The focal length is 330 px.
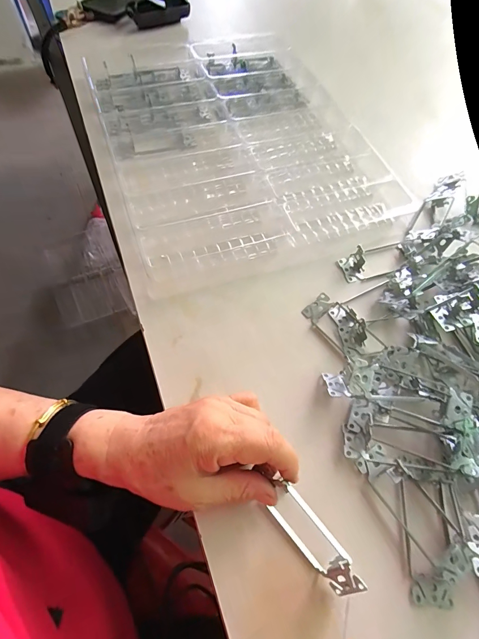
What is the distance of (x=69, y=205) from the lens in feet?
4.931

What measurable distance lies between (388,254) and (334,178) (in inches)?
5.05

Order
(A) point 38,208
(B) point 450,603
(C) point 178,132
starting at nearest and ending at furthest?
(B) point 450,603, (C) point 178,132, (A) point 38,208

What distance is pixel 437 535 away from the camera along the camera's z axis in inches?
10.74

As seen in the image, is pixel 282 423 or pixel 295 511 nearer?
pixel 295 511

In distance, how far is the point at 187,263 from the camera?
14.84 inches

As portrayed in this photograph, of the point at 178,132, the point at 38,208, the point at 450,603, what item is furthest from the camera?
the point at 38,208

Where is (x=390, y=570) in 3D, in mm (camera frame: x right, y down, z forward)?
(120, 198, 262)

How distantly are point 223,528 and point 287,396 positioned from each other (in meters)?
0.122

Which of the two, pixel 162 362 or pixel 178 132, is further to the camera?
pixel 178 132

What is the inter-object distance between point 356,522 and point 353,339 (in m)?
0.167

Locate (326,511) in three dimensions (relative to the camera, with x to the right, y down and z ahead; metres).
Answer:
(0.073, 0.161, 0.277)

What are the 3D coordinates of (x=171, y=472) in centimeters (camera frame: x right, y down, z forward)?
(-4.8, 10.6, 23.1)

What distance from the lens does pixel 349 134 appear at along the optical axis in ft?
1.548

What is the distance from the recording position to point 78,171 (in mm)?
1384

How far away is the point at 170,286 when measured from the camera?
365mm

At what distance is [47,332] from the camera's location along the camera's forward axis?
43.90 inches

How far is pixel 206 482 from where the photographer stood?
0.791 feet

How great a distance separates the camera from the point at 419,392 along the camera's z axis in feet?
1.028

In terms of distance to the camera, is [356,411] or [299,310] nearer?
[356,411]

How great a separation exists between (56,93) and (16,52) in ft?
2.327

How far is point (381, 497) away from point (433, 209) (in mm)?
365

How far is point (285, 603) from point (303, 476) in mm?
87
